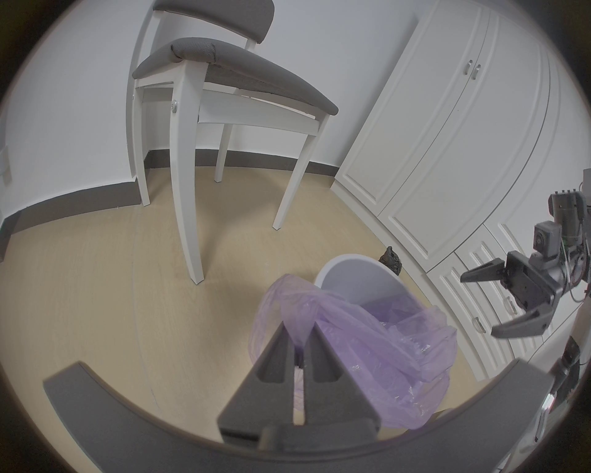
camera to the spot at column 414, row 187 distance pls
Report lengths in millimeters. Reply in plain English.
In camera coordinates, the spot at column 414, row 187 has a depth of 639 mm.
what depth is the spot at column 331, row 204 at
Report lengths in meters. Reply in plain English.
The camera is separated from the spot at column 331, row 204 by 0.928 m.
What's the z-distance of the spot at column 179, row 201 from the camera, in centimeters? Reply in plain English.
The z-distance from the camera to the spot at column 179, row 201 is 18.9 cm.
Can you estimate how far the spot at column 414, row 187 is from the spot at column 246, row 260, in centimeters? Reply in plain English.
The straight-line distance between the spot at column 246, row 260 and the spot at column 414, row 187 is 80.9 cm.
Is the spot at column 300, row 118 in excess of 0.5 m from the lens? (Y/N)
N.
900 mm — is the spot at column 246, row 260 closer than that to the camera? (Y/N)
Y.
